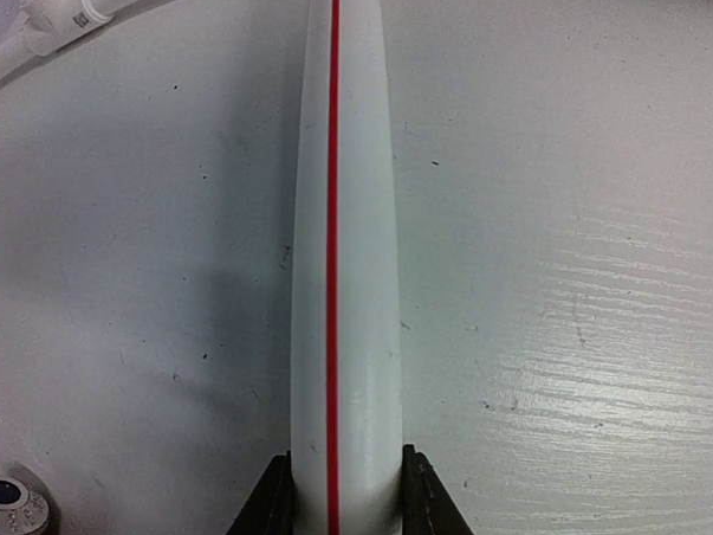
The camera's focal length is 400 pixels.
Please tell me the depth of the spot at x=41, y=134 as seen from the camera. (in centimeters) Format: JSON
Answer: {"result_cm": 16.7}
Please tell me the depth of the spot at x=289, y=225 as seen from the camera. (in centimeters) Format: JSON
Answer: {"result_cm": 11.9}
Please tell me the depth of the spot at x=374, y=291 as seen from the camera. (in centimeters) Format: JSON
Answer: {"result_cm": 9.4}
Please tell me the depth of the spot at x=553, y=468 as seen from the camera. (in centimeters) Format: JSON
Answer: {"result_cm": 8.7}
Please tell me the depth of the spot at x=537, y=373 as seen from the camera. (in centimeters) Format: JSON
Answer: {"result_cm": 9.4}
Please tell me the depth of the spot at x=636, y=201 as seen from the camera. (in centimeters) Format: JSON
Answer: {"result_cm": 10.0}
